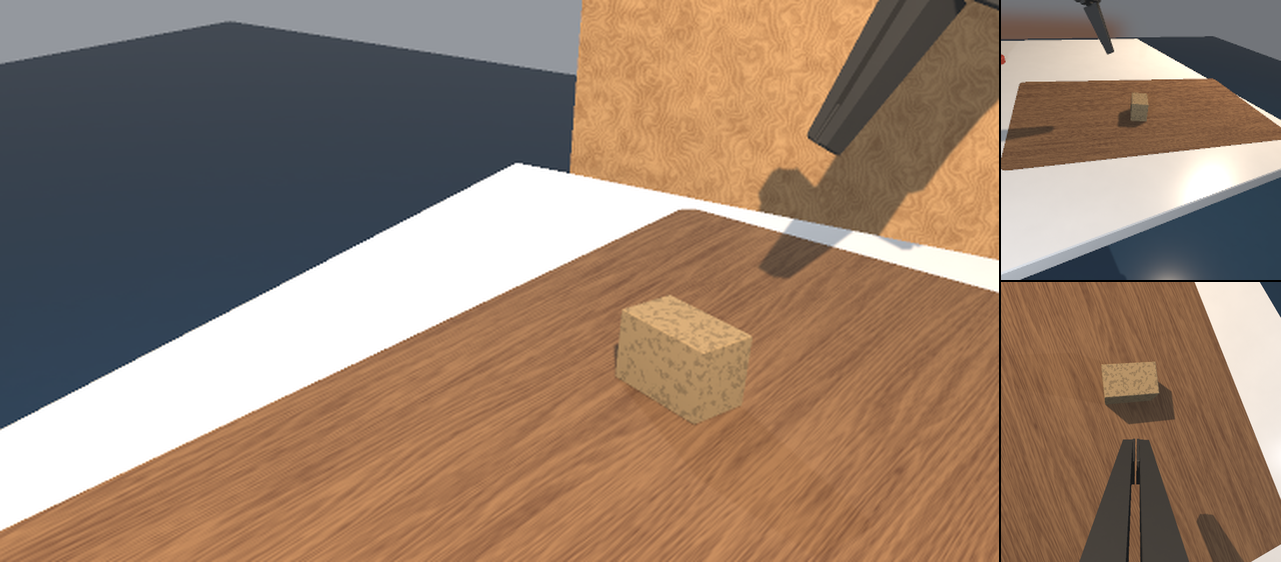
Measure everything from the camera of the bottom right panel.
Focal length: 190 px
Could you estimate how far the box at [1129, 382] is from the camera?
a. 35.6cm b. 22.7cm c. 55.7cm
b. 22.7cm
What depth does the camera see the spot at [1213, 504] at?
a. 225.8cm b. 112.8cm c. 56.4cm d. 28.2cm
d. 28.2cm
How far back from the lens is the spot at [1020, 466]?
a. 14.1cm b. 8.3cm c. 24.1cm d. 4.9cm
c. 24.1cm
Estimate the camera's range to the spot at [1274, 478].
a. 30.3cm b. 17.3cm
a. 30.3cm
Depth estimate for the spot at [1122, 340], please.
a. 27.8cm b. 56.4cm
a. 27.8cm
